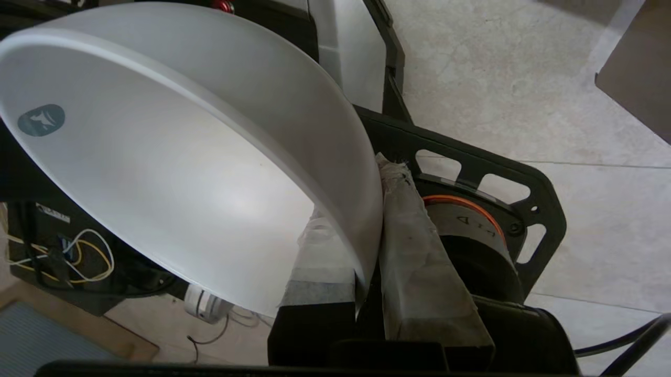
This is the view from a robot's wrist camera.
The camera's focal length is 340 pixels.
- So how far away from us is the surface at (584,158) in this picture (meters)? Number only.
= 0.608
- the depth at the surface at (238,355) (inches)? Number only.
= 55.8
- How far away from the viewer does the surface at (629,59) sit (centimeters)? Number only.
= 43.7
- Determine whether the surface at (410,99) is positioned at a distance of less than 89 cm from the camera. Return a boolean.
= True
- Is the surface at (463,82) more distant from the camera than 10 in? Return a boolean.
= True
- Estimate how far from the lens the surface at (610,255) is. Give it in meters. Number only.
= 0.678
